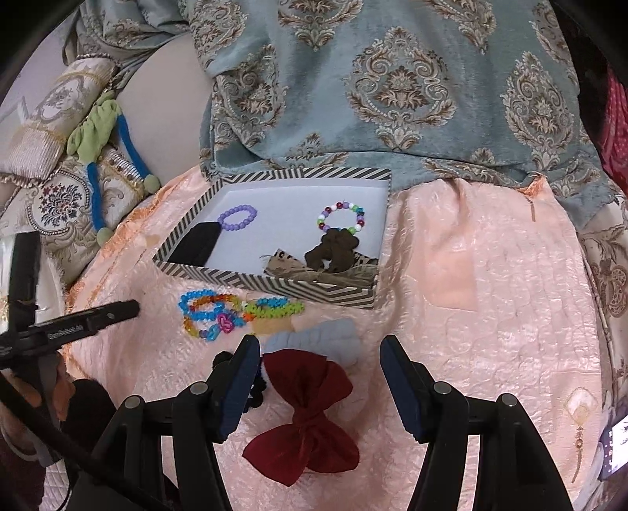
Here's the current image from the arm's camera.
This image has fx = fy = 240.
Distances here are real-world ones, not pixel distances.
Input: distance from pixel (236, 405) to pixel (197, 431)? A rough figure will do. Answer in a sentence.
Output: It's about 1 inch.
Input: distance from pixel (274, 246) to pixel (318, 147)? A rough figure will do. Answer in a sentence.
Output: It's about 9 inches.
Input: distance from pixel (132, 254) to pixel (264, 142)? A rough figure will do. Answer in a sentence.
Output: It's about 15 inches.
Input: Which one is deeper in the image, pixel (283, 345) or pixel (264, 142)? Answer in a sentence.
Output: I'd go with pixel (264, 142).
